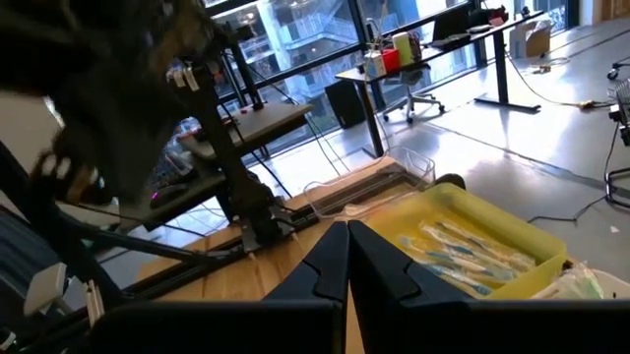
<question>Kindly provide the distance between the surface at <313, 66> and the yellow bin at <472, 247>. Use metres. Tell me briefly.</question>
<answer>Around 3.62 m.</answer>
<question>Quick one: depth of the yellow bin at <472, 247> in metres? Tell me briefly.</question>
<answer>About 0.53 m.</answer>
<question>In this picture, how far from the camera is the surface at <367, 56> in metres? Tell me briefly.</question>
<answer>Roughly 2.37 m.</answer>
<question>What is the depth value of the surface at <548, 140> in metres? Tell me briefly.</question>
<answer>Close to 2.38 m.</answer>
<question>Under 2 m from the camera, the surface at <313, 66>? Return a boolean.</question>
<answer>false</answer>
<question>How far does the surface at <21, 112> lie from the point of view of this shot in metres? Answer in a sentence.</question>
<answer>I'd say 2.81 m.</answer>
